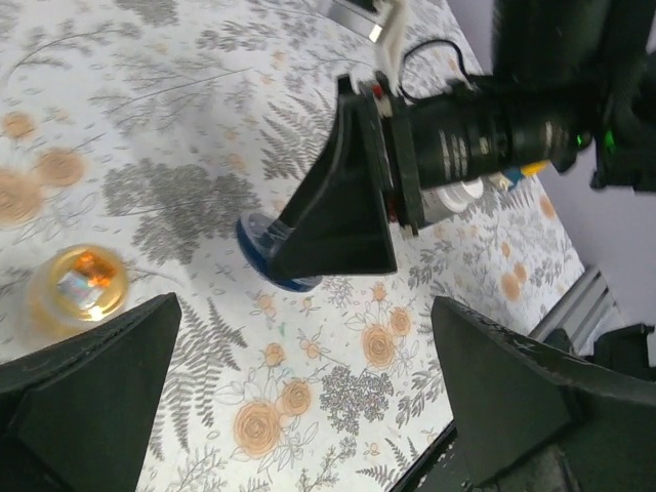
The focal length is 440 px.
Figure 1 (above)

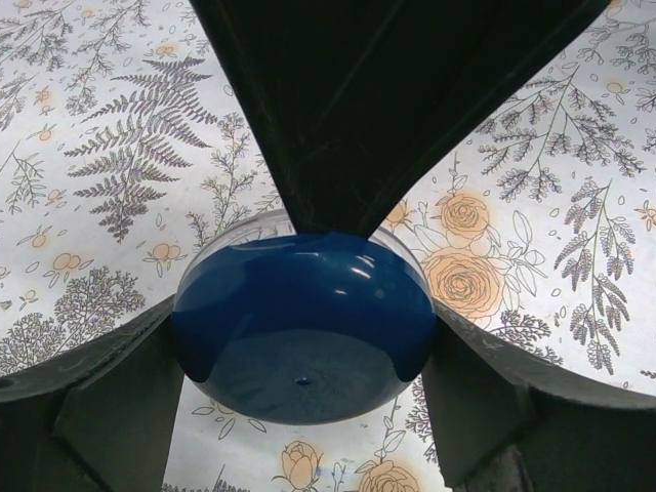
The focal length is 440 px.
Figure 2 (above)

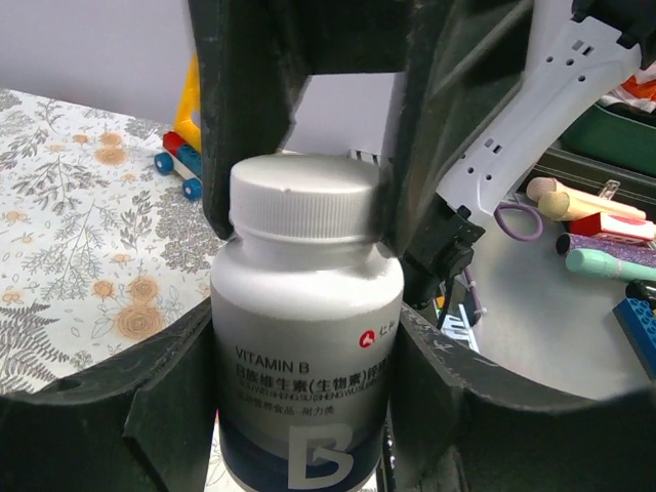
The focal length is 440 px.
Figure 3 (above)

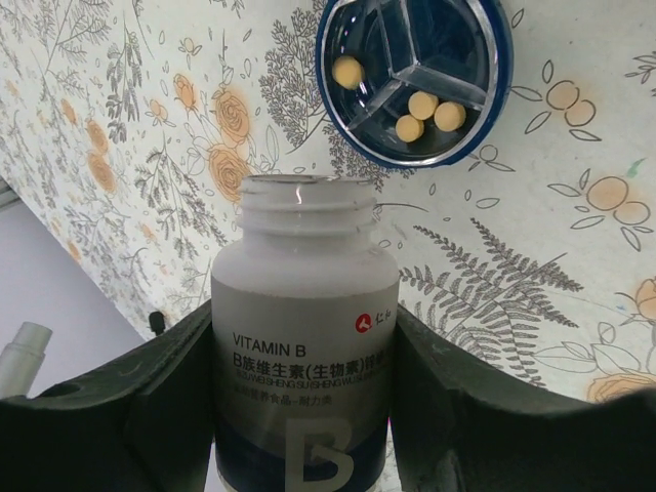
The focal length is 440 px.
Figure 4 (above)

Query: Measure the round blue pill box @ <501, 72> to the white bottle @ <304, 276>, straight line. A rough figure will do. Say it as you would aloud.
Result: ninety-six millimetres
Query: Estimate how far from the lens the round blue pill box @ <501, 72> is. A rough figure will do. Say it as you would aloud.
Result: one hundred forty-one millimetres
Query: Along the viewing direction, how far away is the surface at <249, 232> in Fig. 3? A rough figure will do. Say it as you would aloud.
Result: ninety-six millimetres
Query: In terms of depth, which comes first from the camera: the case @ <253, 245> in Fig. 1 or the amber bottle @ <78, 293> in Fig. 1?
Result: the amber bottle
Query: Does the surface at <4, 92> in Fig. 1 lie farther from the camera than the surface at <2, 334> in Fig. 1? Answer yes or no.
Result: yes
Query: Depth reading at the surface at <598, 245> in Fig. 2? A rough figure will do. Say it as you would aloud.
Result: two hundred thirty-three millimetres
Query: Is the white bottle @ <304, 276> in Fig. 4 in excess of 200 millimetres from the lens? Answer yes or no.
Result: no
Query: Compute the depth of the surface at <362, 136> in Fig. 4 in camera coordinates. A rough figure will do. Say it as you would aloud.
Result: one hundred eighty-one millimetres
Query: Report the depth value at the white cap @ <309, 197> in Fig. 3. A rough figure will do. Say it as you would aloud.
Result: ninety millimetres
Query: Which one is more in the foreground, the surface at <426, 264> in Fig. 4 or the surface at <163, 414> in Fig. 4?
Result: the surface at <163, 414> in Fig. 4
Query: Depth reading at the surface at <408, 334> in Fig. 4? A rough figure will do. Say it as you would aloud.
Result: one hundred seven millimetres
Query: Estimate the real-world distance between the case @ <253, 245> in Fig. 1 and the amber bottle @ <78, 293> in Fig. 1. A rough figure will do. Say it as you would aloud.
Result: one hundred eleven millimetres
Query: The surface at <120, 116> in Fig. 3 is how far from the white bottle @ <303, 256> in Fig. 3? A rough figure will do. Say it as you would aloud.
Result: six hundred eighty millimetres
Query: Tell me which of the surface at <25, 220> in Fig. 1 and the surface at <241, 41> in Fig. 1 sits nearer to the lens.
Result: the surface at <25, 220> in Fig. 1
